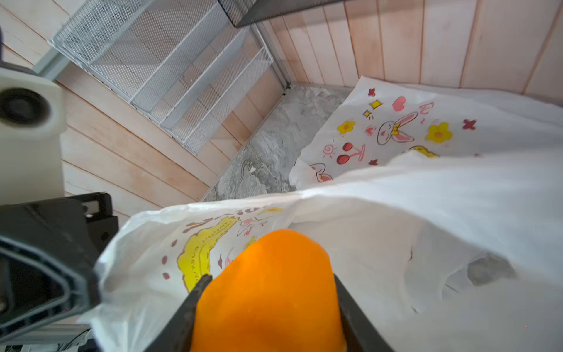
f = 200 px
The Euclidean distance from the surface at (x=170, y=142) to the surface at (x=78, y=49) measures 258 mm.
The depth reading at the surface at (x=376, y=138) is 372 mm.
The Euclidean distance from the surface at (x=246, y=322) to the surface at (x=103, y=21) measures 537 mm.
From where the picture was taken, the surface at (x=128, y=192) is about 573 mm away.
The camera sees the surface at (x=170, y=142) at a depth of 580 mm.
